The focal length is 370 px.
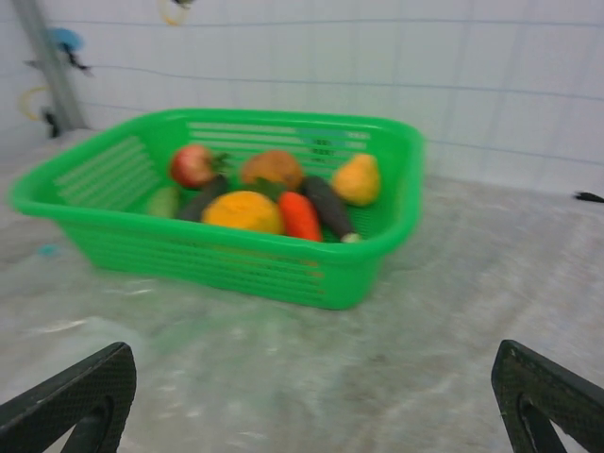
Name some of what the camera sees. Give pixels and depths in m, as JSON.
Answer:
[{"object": "basket", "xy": [226, 260], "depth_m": 0.300}]

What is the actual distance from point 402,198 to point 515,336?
0.14 m

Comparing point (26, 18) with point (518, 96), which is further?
point (26, 18)

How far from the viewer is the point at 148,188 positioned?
497mm

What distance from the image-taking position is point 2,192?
1.782 ft

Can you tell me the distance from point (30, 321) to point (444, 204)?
17.99 inches

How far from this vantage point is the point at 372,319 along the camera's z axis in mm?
317

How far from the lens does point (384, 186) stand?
441 millimetres

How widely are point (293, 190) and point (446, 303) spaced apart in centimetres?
20.3

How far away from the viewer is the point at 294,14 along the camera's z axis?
515 mm

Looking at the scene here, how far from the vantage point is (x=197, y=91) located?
0.65m

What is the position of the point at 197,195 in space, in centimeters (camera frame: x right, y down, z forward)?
(-12.7, -3.7, 43.4)

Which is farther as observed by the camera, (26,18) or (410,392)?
(26,18)

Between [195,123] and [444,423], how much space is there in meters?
0.45

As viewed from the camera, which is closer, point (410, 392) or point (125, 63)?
point (410, 392)

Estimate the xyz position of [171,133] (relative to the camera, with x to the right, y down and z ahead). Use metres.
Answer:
(-0.185, -0.129, 0.508)

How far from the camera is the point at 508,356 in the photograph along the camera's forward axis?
87 mm

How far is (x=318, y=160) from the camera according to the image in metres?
0.47
